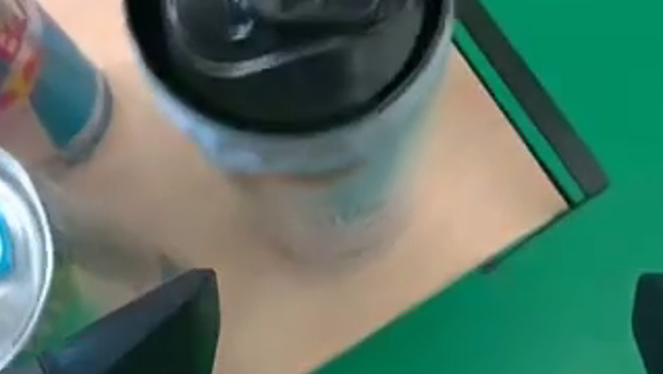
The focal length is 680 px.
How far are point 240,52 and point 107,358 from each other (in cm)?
5.6

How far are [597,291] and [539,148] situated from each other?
0.19 meters

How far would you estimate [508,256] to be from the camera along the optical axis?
396mm

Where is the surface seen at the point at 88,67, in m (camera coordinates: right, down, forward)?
(-0.091, -0.045, 0.256)

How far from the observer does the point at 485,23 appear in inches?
9.60

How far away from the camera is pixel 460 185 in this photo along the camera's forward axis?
26.2 cm

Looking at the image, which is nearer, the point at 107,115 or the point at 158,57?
the point at 158,57

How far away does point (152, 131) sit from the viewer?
0.27 meters

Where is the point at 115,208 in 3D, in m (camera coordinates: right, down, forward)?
(-0.083, 0.008, 0.266)

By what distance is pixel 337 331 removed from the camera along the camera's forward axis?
0.826 feet

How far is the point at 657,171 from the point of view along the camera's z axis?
0.41m

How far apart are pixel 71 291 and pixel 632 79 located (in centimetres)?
38.9

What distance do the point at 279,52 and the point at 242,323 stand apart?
162mm

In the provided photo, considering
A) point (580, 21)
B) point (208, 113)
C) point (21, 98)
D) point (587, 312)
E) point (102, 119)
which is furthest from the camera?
point (580, 21)

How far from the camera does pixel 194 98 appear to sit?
112mm

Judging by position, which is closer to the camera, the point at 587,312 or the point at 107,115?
the point at 107,115

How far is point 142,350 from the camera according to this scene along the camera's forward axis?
0.08 m

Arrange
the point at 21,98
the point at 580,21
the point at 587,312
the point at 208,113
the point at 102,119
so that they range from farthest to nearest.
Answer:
1. the point at 580,21
2. the point at 587,312
3. the point at 102,119
4. the point at 21,98
5. the point at 208,113

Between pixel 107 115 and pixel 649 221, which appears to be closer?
pixel 107 115

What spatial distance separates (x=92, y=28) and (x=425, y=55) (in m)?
0.21

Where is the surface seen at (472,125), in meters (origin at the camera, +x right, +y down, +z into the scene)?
(0.057, -0.025, 0.268)

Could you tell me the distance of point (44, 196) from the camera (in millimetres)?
130

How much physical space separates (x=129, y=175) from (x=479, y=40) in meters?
0.14
